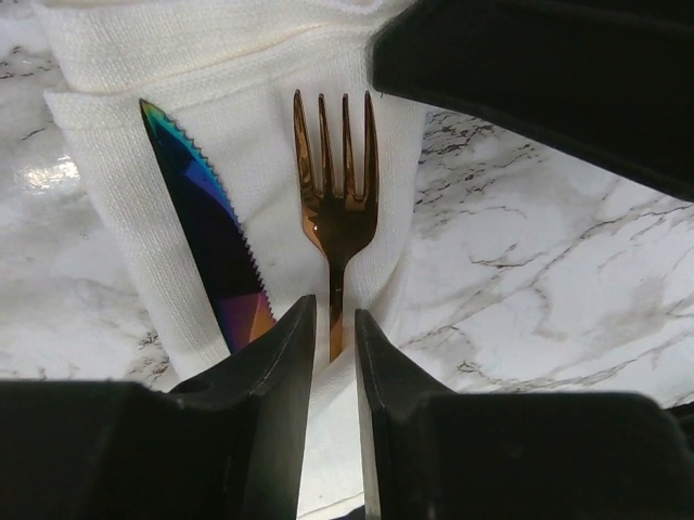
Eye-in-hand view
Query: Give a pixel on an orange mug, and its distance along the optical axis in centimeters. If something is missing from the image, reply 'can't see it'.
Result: can't see it
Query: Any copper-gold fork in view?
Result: yes
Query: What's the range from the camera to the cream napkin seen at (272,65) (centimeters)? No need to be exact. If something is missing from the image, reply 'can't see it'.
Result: 11 centimetres
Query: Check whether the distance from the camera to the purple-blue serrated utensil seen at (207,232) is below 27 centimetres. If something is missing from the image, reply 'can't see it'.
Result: yes
